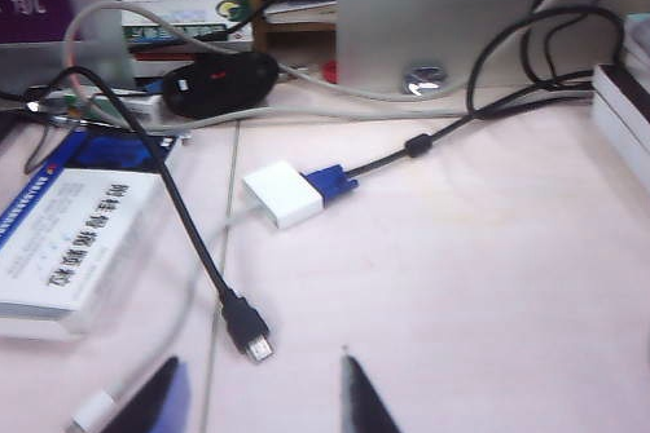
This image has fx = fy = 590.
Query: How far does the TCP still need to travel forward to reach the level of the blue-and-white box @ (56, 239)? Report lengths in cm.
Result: Depth-wise, along the approach, the blue-and-white box @ (56, 239) lies in front of the fingers by 25.2 cm.
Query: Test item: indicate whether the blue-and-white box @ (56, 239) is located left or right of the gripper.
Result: With the gripper as reference, the blue-and-white box @ (56, 239) sits to the left.
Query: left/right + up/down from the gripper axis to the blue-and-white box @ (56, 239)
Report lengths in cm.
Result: In the gripper frame, pointing the fingers straight at the blue-and-white box @ (56, 239) calls for a shift of 17.2 cm to the left and 17.7 cm down.
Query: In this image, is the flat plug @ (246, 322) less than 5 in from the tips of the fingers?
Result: Nope.
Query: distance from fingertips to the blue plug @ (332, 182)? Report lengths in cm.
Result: The distance from the fingertips to the blue plug @ (332, 182) is 36.5 cm.
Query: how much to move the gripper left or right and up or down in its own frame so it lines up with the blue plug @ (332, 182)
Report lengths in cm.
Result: The alignment correction needed for the blue plug @ (332, 182) in the gripper frame is 1.6 cm to the right and 17.4 cm down.
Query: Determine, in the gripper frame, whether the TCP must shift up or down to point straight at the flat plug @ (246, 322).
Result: In the gripper frame, pointing straight at the flat plug @ (246, 322) requires the gripper to move down.
